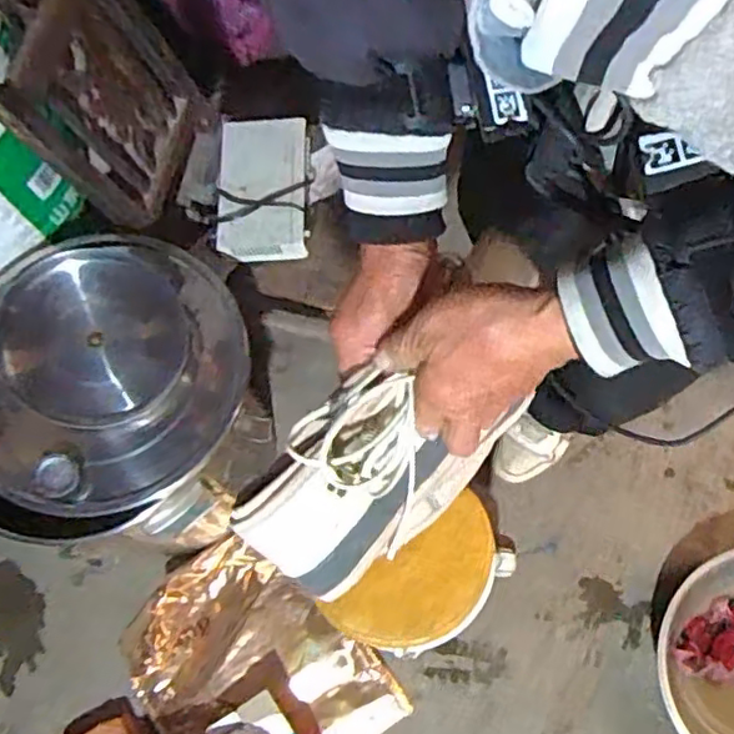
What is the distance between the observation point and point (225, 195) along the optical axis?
43.94 inches

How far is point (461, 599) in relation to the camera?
969mm

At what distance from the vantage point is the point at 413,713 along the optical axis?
1116 mm

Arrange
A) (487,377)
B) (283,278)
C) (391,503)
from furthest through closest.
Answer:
(283,278), (391,503), (487,377)

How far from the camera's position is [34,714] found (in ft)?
3.98

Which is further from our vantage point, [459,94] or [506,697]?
[506,697]

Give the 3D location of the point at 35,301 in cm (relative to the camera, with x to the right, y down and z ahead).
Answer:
(-40.2, -7.5, 97.9)

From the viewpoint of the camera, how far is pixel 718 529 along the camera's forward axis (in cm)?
112.1

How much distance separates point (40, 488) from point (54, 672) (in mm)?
496

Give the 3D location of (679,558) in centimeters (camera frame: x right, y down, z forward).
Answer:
(52.4, 32.2, 112.0)

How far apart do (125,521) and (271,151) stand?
1.888ft

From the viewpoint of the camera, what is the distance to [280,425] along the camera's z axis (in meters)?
1.33

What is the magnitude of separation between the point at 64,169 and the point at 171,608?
0.67 meters

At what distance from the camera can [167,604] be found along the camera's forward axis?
1203 millimetres

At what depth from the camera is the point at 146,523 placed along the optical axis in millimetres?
947

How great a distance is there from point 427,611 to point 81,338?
1.856 feet

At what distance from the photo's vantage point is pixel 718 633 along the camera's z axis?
105.3 cm

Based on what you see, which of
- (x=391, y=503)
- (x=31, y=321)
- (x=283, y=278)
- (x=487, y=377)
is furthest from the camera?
(x=283, y=278)

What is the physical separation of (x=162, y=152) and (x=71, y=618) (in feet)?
2.53

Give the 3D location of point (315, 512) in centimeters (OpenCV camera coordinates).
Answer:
(-3.3, 10.1, 49.9)

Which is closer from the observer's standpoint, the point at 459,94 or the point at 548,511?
the point at 459,94

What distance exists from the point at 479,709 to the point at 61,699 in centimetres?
68.2

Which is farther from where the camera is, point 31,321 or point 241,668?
point 241,668
